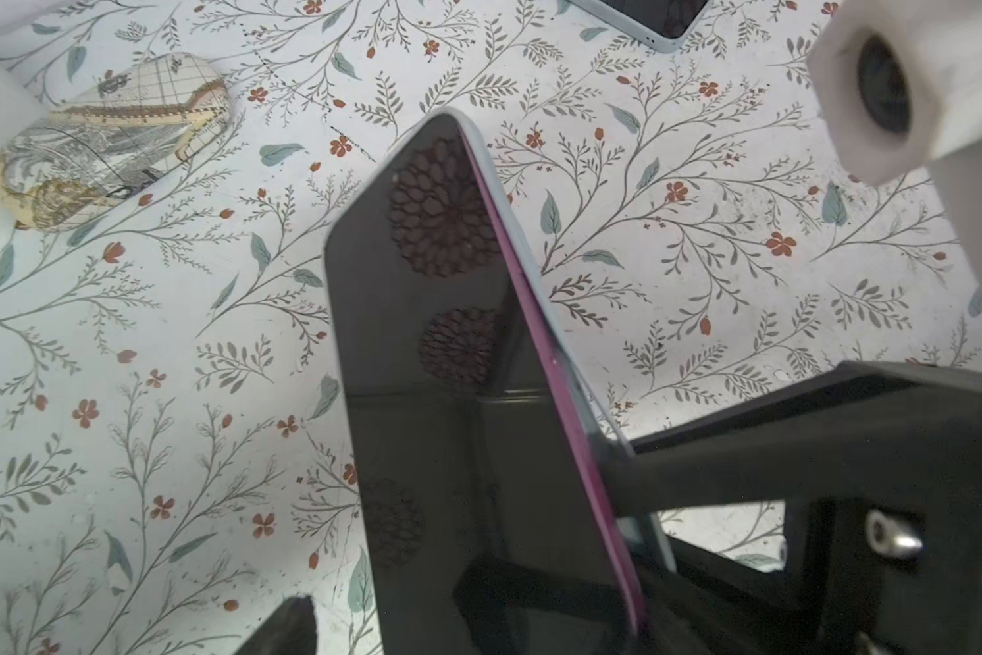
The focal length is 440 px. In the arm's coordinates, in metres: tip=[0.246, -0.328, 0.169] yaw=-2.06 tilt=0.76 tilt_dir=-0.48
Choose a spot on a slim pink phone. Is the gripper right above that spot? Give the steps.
Slim pink phone: pixel (508, 596)
Spot straight below the gripper: (476, 608)
Gap right in the image ≈ 0.008 m
Gap up in the image ≈ 0.003 m
Image right, in the arm's axes = (cos(yaw), sin(yaw)) = (cos(-2.06), sin(-2.06)) = (-0.470, -0.883)
Image up, in the arm's axes = (-sin(yaw), cos(yaw)) = (0.883, -0.470)
Move = gap right · image right + gap up · image up = 0.008 · (-0.470, -0.883) + 0.003 · (0.883, -0.470) = (-0.001, -0.008) m
New position = tip + move = (0.246, -0.328) + (-0.001, -0.008) = (0.245, -0.336) m
Length of the move = √((-0.001)² + (-0.008)²) = 0.008 m
Lined up (within 0.02 m)? 0.008 < 0.02, so yes
